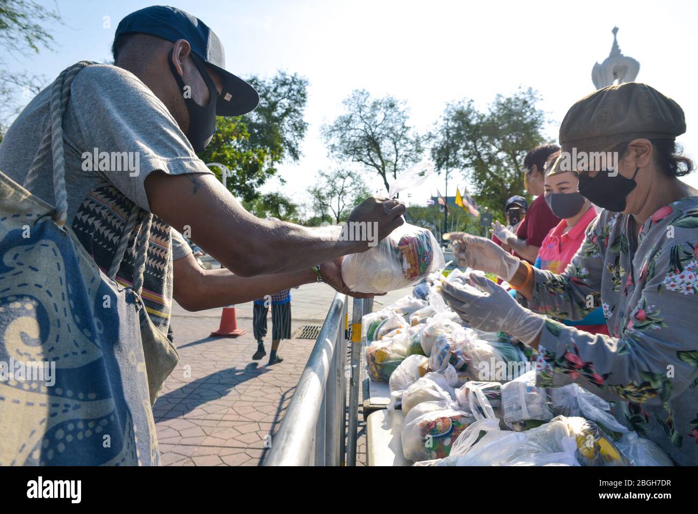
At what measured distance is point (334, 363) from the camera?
2.17 m

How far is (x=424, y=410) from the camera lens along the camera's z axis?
220 cm

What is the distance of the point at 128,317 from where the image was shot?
1.06 metres

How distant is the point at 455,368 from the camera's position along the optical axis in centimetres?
269

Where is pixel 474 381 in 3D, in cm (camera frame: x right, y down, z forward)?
(74, 73, 250)

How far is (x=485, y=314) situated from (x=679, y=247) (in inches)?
26.0

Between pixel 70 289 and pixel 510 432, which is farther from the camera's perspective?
pixel 510 432

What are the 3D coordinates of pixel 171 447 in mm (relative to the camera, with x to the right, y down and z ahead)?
(-1587, 1700, 3828)

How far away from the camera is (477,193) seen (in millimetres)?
25828

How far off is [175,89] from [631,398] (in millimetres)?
1806

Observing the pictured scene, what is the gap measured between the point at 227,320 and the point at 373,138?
27.6 metres

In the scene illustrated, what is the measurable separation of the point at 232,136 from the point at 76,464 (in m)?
18.2

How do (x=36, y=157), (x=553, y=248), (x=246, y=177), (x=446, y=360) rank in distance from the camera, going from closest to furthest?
(x=36, y=157) → (x=446, y=360) → (x=553, y=248) → (x=246, y=177)

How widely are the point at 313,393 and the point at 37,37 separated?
12434mm

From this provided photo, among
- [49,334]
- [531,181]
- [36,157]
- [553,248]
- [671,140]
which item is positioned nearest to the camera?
[49,334]

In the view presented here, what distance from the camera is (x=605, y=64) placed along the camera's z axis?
13.8 meters

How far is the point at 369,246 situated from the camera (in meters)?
1.48

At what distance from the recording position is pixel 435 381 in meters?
2.56

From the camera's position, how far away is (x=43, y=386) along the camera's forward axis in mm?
853

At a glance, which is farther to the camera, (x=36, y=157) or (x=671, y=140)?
(x=671, y=140)

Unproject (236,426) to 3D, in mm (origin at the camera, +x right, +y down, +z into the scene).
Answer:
(-1135, 1707, 4320)

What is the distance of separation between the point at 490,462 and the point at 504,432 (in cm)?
23

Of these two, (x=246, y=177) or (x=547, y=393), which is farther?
(x=246, y=177)
